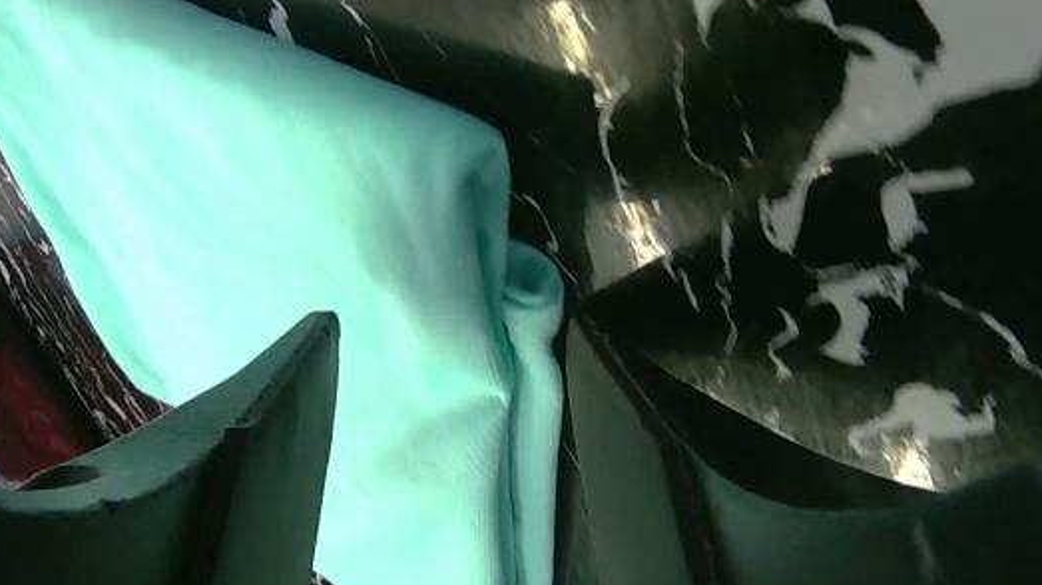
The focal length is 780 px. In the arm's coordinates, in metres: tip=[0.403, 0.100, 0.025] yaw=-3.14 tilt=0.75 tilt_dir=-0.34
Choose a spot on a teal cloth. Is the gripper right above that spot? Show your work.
Teal cloth: pixel (224, 182)
Where the gripper would land: (460, 325)
Offset right in the image: about -0.072 m
Offset up in the image: about 0.004 m
Image right, in the arm's axes = (cos(yaw), sin(yaw)) = (cos(-3.14), sin(-3.14)) = (-1.000, -0.002)
Image up, in the arm's axes = (-sin(yaw), cos(yaw)) = (0.002, -1.000)
Move = offset right * image right + offset up * image up = -0.072 * (-1.000, -0.002) + 0.004 * (0.002, -1.000) = (0.072, -0.004) m
Target = tip + move = (0.403, 0.100) + (0.072, -0.004) = (0.475, 0.096) m
Distance to move = sqrt(0.072^2 + (-0.004)^2) = 0.072 m
Lined up (within 0.02 m)? 0.072 >= 0.02, so no
